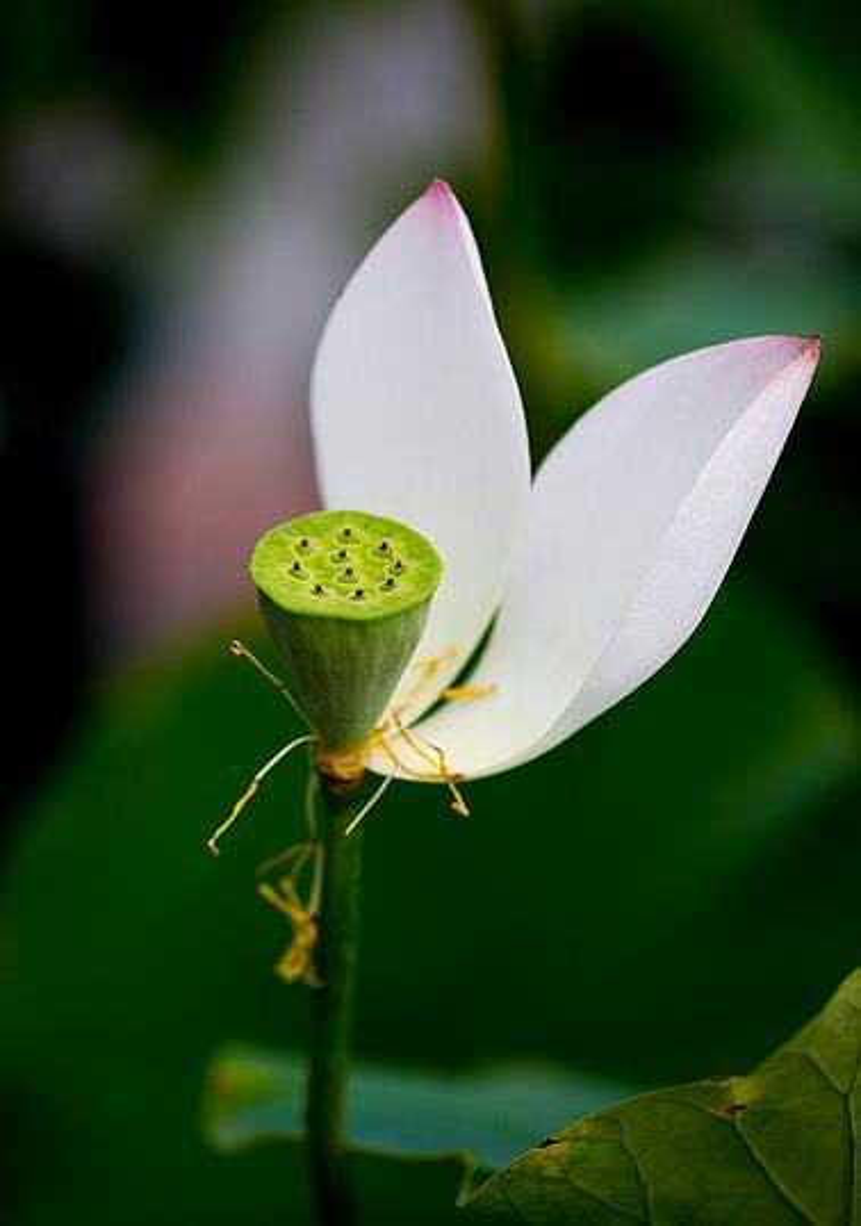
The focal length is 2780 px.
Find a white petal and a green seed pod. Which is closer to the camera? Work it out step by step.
White petal: pixel (427, 415), depth ≈ 50.8 cm
Green seed pod: pixel (345, 614), depth ≈ 44.9 cm
Depths: 44.9 < 50.8
Answer: green seed pod
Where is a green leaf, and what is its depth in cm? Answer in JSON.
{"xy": [397, 1106], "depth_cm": 57.5}
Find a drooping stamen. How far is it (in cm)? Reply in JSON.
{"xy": [253, 789], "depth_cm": 46.8}
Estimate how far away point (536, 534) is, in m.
0.502
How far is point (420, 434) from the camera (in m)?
0.508
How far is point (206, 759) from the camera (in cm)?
75.6
